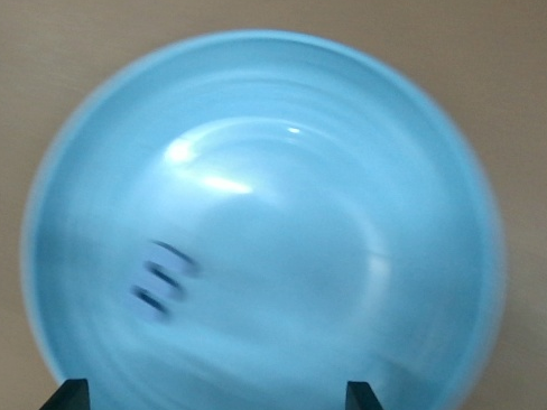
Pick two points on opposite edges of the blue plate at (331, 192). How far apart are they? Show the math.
Real size ~ 19.9 cm
Opposite edges: (56, 378), (466, 143)
Size in the image = sqrt((466 - 56)**2 + (378 - 143)**2) = 473 px
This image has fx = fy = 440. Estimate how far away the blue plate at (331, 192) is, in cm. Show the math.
Distance from the camera = focal length * real size / size in the image = 440 * 19.9 / 473 = 18.5 cm
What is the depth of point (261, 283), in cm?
20.5
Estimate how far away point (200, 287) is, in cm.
20.7
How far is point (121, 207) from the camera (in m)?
0.202
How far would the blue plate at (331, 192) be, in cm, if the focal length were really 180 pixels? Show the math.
Distance from the camera = focal length * real size / size in the image = 180 * 19.9 / 473 = 7.6 cm
